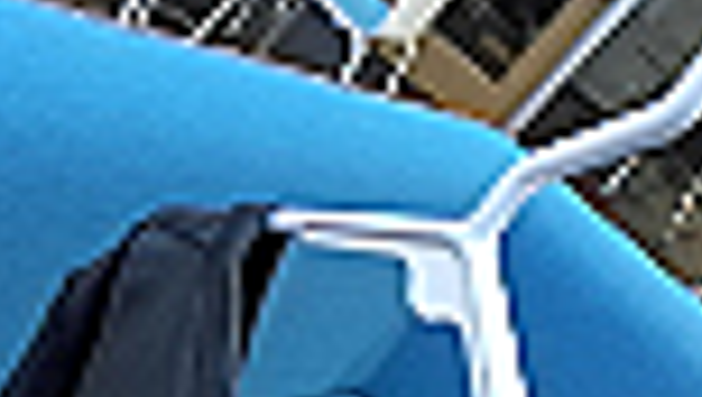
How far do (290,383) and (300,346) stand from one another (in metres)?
0.054

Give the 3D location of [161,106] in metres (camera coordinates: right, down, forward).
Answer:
(-0.120, -0.058, 0.541)

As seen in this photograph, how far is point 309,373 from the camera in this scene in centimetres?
84.5

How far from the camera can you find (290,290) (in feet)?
2.385

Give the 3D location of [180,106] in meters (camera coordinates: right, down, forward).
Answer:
(-0.111, -0.059, 0.554)

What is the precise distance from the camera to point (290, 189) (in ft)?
2.130

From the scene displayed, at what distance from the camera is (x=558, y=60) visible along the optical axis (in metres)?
3.643

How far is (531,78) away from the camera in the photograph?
368.5 cm

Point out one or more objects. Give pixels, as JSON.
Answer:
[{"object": "thin white plastic hanger", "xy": [494, 327]}]

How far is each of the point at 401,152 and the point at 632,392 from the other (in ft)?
1.283

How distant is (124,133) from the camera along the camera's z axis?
1.704 ft

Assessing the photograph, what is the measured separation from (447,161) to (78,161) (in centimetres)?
41.0

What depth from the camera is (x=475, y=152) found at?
86.8 centimetres

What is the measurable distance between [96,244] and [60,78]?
4.36 inches

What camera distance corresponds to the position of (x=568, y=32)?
3.603m
